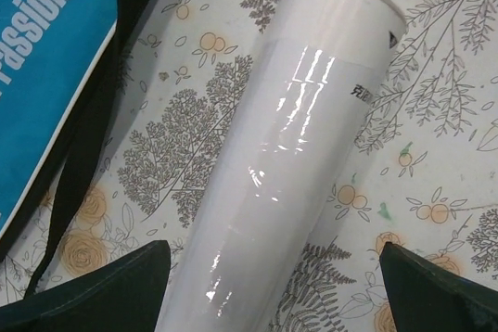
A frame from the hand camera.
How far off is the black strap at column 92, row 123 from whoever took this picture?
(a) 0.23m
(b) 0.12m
(a) 0.23m
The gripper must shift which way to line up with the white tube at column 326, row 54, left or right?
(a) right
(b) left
(a) right
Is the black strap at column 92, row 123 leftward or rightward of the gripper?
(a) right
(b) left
(b) left
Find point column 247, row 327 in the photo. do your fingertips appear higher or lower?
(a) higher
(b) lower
(a) higher
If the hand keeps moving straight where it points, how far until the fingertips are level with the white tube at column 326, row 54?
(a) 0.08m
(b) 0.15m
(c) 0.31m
(a) 0.08m
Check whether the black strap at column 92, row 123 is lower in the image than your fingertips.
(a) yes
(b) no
(b) no
